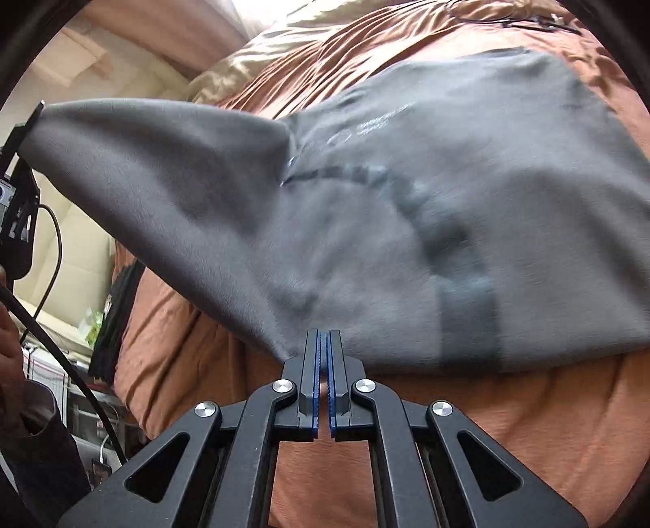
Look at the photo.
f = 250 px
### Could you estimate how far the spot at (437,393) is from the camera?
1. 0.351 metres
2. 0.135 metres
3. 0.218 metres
2

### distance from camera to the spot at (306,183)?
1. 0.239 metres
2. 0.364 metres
1

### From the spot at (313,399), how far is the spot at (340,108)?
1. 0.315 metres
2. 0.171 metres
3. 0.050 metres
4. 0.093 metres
1

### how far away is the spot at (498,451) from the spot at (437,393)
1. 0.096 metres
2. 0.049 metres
1

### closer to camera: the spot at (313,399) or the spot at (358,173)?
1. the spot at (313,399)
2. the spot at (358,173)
1

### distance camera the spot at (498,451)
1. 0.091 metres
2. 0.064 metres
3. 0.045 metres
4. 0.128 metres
3

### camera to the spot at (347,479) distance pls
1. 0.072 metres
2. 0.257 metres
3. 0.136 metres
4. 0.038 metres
3

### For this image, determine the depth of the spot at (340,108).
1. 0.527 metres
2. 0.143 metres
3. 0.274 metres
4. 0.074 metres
3

